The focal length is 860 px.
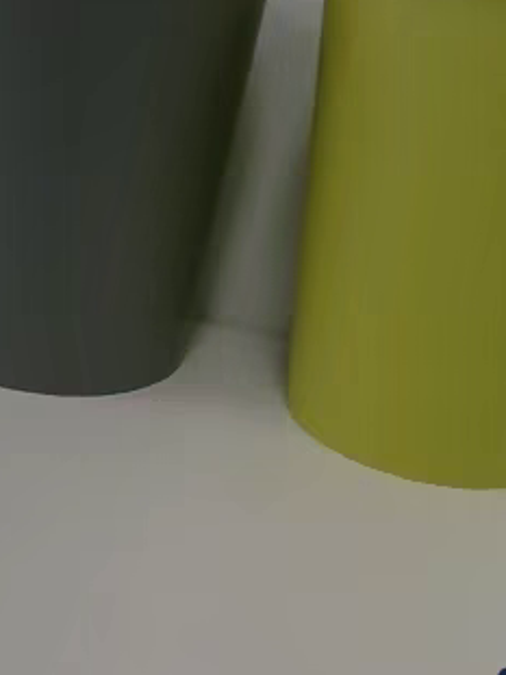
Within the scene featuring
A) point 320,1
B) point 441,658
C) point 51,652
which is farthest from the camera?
point 320,1

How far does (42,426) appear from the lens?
426 mm

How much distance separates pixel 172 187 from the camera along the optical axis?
44.6 cm

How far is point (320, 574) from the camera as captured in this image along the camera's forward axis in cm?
34.5

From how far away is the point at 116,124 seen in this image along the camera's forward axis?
16.17 inches

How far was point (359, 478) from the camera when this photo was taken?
430 mm

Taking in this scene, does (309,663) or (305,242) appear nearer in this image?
(309,663)

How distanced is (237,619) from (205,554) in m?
0.04

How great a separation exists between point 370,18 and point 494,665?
0.27m

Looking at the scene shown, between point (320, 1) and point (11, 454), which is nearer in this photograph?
point (11, 454)

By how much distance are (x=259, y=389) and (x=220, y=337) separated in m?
0.08

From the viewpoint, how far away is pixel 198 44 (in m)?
0.41

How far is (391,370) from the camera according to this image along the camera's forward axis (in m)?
0.42

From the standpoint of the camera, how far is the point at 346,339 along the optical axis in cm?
43.5

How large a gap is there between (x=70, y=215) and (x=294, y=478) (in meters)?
0.17

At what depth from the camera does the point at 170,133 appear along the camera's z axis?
16.86 inches

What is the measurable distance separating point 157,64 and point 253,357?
0.22 m

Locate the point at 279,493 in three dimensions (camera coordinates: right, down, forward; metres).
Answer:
(0.012, 0.075, 0.402)

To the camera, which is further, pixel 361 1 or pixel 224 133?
pixel 224 133

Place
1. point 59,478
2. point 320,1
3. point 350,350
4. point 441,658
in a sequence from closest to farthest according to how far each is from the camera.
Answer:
1. point 441,658
2. point 59,478
3. point 350,350
4. point 320,1

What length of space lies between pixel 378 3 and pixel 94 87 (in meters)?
0.13

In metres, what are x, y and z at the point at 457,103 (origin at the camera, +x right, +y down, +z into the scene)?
(0.082, -0.094, 0.369)

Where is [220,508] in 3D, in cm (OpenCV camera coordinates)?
(-1.5, 7.8, 38.0)
